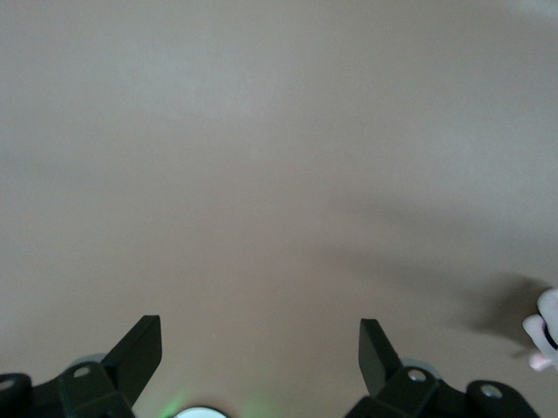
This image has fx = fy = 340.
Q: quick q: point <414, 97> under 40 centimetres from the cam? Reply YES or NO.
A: NO
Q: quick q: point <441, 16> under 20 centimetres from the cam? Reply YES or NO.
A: NO
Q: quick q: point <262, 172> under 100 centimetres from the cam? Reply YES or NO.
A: YES
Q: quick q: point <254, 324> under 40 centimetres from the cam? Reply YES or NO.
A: NO
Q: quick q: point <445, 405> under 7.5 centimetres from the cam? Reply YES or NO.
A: NO
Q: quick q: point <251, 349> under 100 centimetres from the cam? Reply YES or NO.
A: YES
